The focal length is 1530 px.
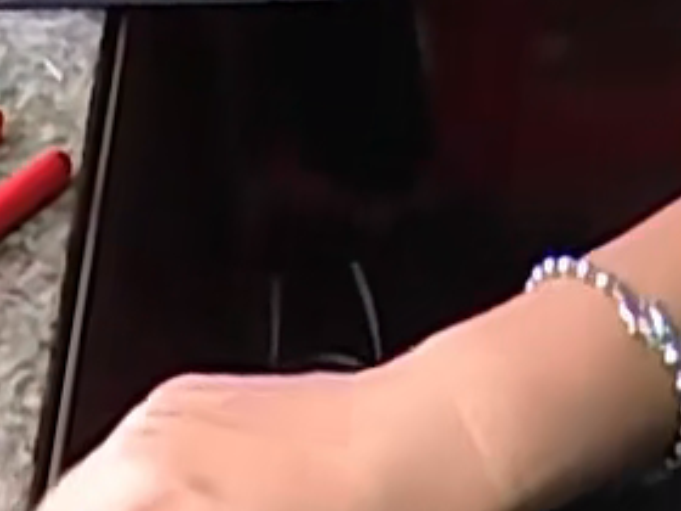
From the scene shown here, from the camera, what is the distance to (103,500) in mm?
327

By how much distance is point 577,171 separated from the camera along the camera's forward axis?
3.968 ft

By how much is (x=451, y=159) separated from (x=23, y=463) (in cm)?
77.5

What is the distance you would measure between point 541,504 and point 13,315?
165 millimetres

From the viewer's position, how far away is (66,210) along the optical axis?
1.501 ft

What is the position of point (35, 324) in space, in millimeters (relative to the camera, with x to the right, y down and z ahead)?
(-87, 20, 428)

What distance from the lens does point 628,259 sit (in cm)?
39.9

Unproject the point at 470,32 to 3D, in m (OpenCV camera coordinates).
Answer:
(0.128, -0.222, 1.535)

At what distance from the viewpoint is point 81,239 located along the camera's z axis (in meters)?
0.455

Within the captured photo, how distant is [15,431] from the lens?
407mm

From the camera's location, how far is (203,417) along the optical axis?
1.127ft

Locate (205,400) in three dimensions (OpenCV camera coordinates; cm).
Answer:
(-3.1, 3.3, 35.4)

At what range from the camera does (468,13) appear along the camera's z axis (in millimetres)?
1472

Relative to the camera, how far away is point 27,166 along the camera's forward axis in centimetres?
45.6
